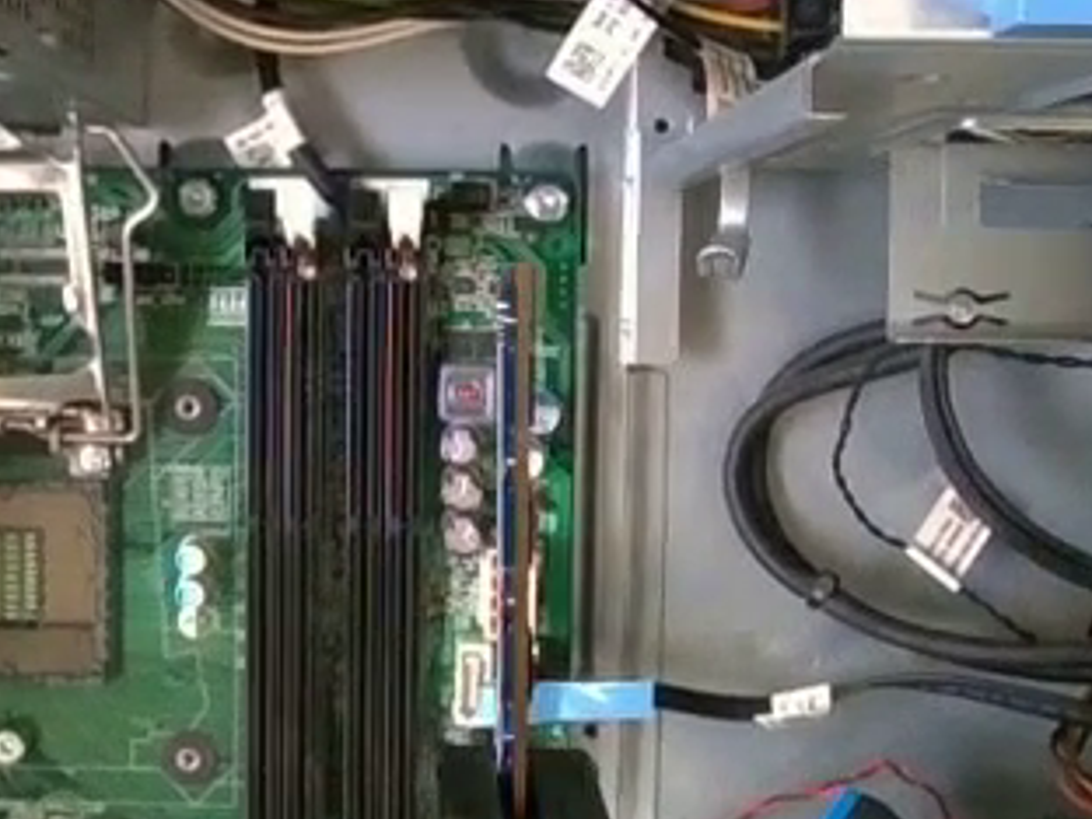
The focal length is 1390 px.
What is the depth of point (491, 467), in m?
0.284
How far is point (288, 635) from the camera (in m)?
0.285
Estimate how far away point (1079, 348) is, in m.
0.240
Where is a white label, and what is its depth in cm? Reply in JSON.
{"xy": [610, 33], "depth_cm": 25.6}
